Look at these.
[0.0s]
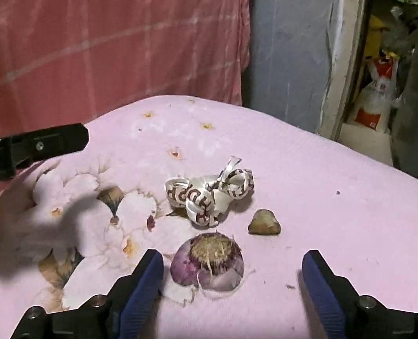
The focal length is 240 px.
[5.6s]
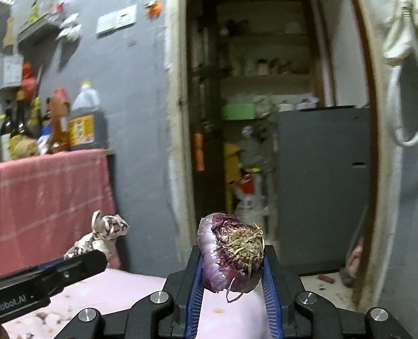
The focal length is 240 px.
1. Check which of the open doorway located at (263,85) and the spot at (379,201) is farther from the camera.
The open doorway located at (263,85).
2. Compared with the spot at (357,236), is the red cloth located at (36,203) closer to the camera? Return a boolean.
True
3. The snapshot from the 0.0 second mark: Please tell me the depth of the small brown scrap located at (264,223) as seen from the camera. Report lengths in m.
About 0.145 m.
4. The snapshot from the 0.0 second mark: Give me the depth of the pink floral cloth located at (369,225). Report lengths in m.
About 0.138 m.
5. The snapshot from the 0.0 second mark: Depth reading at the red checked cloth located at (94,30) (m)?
About 0.242 m.
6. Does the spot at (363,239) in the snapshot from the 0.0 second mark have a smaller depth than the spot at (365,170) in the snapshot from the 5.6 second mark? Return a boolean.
True
